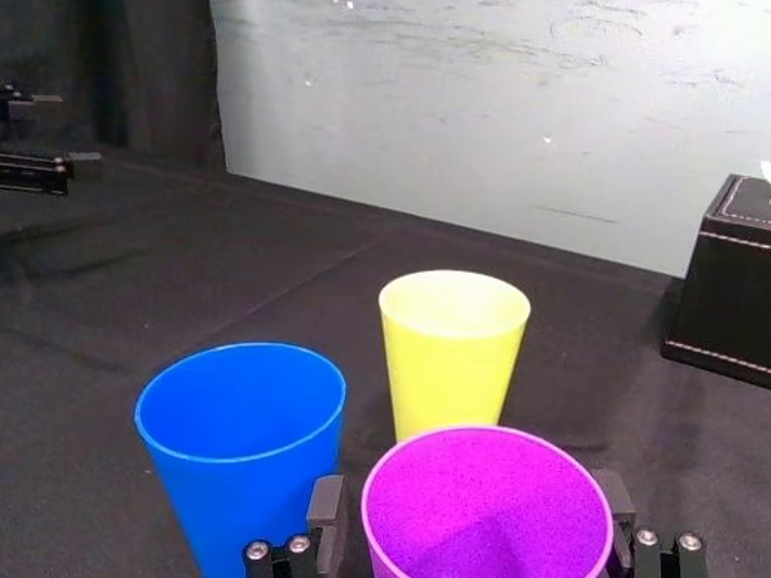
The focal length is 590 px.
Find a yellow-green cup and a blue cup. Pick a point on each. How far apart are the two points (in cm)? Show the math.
Yellow-green cup: at (448, 385), depth ≈ 23.2 cm
Blue cup: at (240, 420), depth ≈ 22.1 cm
Gap in the image plane ≈ 8.0 cm
Depth gap = 23.2 − 22.1 = 1.1 cm
Distance = √(gap in the image plane² + depth gap²) = √(8.0² + 1.1²) = 8.1 cm
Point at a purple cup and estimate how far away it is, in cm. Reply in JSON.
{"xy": [485, 519], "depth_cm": 18.8}
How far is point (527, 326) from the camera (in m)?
0.404
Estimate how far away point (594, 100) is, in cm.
70.6
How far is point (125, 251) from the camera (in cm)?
47.7
